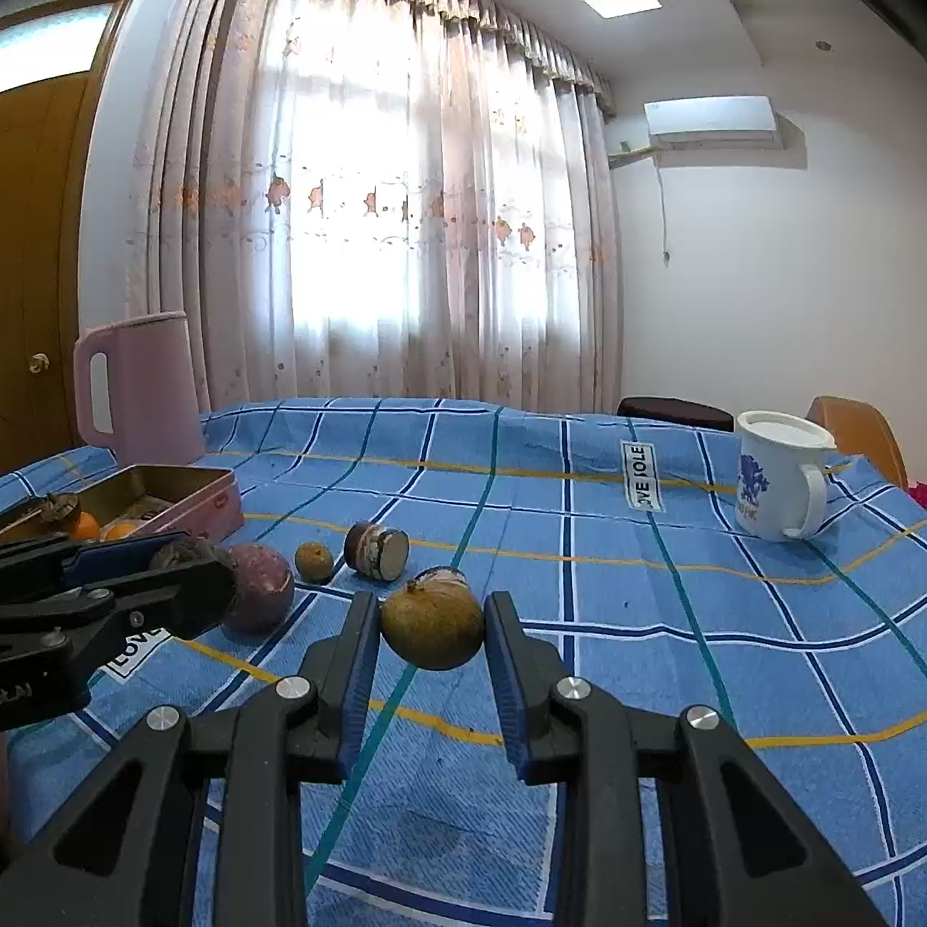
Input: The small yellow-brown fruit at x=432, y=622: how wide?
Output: Approx. 1.0 inches.
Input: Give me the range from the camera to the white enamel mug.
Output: Approx. 10.8 inches.
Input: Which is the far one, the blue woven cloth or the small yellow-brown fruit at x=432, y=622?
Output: The blue woven cloth.
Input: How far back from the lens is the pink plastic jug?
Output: Approx. 19.7 inches.
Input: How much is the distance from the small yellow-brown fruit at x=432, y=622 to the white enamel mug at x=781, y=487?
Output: Approx. 13.2 inches.
